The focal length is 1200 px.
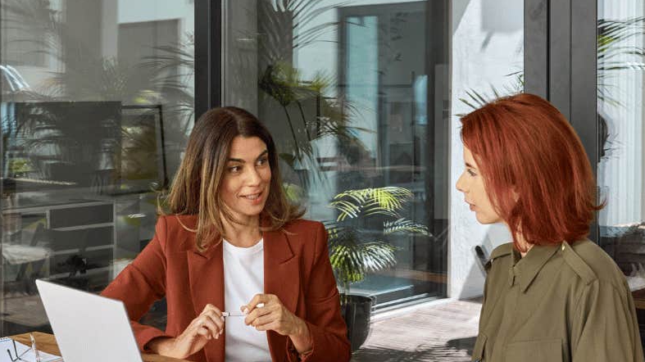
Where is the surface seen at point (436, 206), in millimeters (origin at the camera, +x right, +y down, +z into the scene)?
(324, 73, 3453)

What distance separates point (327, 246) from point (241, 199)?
271mm

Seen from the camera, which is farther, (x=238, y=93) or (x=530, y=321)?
(x=238, y=93)

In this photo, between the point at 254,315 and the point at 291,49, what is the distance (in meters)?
1.34

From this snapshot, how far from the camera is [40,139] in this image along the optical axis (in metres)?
4.62

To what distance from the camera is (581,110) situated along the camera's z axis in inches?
124

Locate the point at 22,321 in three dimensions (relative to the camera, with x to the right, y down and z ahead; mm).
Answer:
(-1207, 566, 4771)

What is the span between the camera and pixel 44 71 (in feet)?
15.0

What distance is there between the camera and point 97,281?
448 centimetres

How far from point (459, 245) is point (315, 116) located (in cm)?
63

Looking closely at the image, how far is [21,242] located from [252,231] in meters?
1.87

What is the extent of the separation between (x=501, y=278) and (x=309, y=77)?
1.41 m

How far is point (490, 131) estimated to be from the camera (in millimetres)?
2371

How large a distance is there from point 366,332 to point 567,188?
143 centimetres

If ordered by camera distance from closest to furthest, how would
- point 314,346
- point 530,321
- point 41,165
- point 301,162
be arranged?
point 530,321
point 314,346
point 301,162
point 41,165

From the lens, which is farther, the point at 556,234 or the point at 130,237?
the point at 130,237

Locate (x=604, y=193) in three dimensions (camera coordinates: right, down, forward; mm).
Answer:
(724, 32, 3129)

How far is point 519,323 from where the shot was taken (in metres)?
2.36

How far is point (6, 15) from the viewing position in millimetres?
4716

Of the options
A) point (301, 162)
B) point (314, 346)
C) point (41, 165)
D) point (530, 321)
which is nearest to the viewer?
point (530, 321)

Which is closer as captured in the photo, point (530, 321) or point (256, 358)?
point (530, 321)

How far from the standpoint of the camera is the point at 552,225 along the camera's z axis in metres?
2.34

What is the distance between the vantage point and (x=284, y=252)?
123 inches
